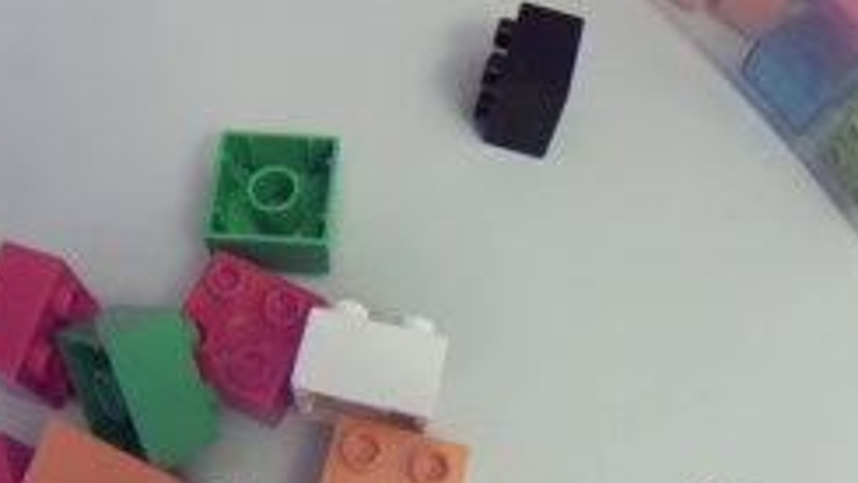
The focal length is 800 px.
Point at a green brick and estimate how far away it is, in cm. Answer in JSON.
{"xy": [267, 225], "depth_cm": 20.0}
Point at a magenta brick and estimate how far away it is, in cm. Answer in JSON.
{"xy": [33, 299], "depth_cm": 16.7}
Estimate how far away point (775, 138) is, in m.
0.25
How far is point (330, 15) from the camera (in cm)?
24.5
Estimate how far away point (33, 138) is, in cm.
21.5
